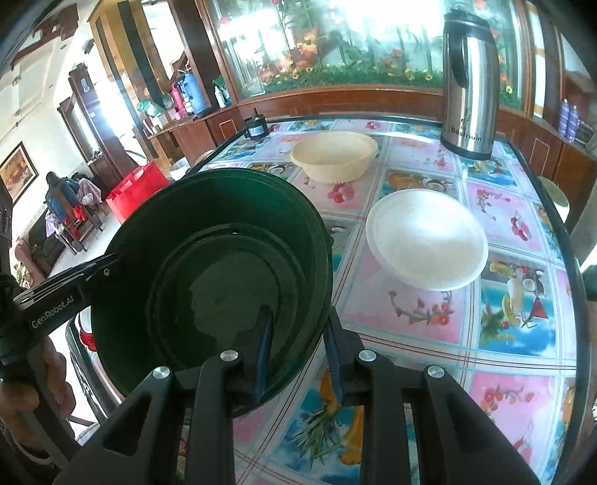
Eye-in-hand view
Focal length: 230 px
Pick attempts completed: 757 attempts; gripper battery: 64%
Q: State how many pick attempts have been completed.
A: 757 attempts have been completed.
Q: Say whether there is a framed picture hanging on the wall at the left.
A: Yes, there is.
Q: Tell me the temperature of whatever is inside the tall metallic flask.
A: I can't tell the temperature of its contents from a photo.
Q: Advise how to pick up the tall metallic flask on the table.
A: Grip its black handle and keep it upright.
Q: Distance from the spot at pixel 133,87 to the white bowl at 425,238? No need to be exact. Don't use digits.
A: ninety-three inches
